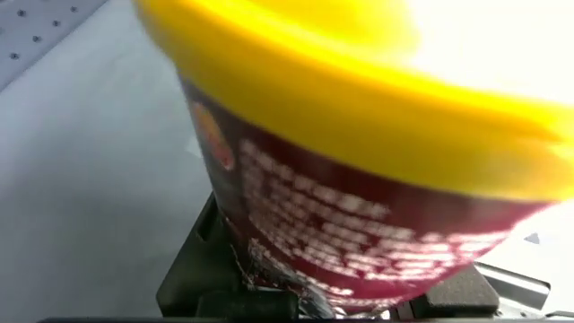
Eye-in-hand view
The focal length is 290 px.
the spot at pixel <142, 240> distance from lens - 8in
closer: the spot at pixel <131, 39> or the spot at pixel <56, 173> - The spot at pixel <56, 173>
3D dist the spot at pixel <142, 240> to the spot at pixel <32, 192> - 3in
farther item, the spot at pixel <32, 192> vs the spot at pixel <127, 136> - The spot at pixel <127, 136>
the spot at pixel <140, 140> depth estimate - 9in
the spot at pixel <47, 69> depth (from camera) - 10in
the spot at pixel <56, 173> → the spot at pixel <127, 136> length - 2in
